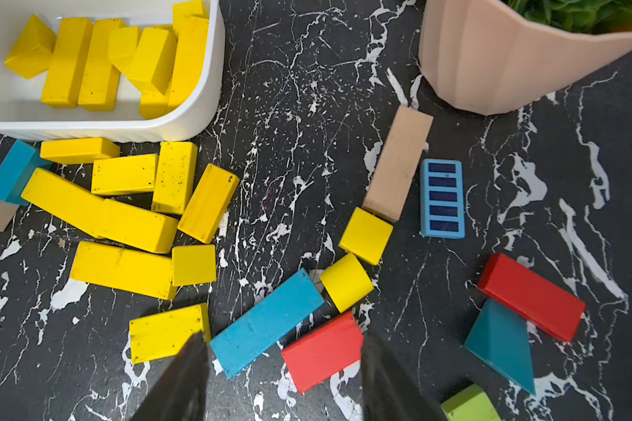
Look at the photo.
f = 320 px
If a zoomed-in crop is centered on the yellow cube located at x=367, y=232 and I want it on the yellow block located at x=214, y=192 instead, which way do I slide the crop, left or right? left
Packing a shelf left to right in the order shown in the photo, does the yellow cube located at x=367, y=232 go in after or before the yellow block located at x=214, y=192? after
